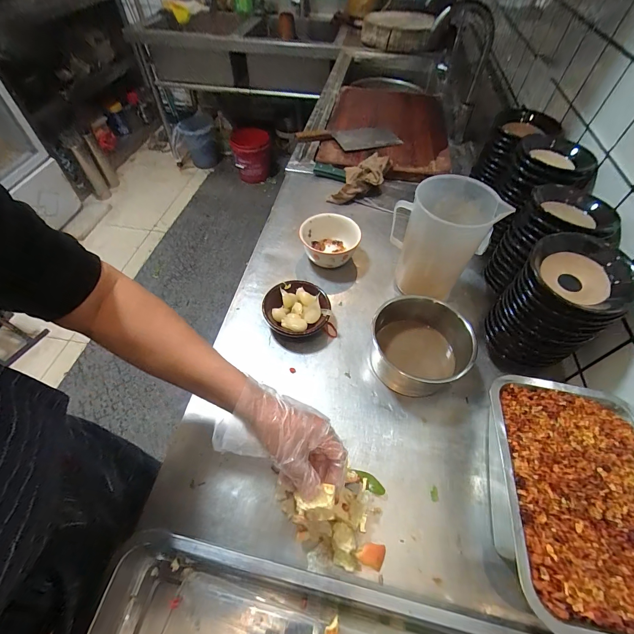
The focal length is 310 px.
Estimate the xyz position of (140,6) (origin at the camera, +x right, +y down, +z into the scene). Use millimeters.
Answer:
(-1013, -1787, 1798)

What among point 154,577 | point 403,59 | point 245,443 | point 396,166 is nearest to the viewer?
point 154,577

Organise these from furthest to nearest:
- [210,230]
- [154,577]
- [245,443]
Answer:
[210,230], [245,443], [154,577]

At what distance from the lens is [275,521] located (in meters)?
0.404

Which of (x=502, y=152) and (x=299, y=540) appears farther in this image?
(x=502, y=152)

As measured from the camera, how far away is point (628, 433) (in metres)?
0.379

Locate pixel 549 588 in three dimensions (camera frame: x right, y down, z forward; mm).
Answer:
(216, 252, 290)

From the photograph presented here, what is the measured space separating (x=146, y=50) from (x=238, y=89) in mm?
689

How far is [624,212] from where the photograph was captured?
480 mm

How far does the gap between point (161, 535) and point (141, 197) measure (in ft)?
7.585

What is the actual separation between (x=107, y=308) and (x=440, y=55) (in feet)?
5.448

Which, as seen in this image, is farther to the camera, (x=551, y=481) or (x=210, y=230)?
(x=210, y=230)

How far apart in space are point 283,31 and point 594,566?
212.6 cm

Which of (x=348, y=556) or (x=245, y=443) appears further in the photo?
(x=245, y=443)

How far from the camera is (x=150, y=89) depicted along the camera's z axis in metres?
2.044

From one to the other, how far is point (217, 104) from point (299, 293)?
2098mm

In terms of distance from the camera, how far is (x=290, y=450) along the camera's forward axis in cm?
32.9

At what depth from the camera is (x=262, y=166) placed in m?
2.055

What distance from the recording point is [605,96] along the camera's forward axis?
21.99 inches

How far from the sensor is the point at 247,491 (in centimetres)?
42.3

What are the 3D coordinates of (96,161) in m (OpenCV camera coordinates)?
(-1.369, -0.965, 1.944)

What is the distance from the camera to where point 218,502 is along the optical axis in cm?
41.3

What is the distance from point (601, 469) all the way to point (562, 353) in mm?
159
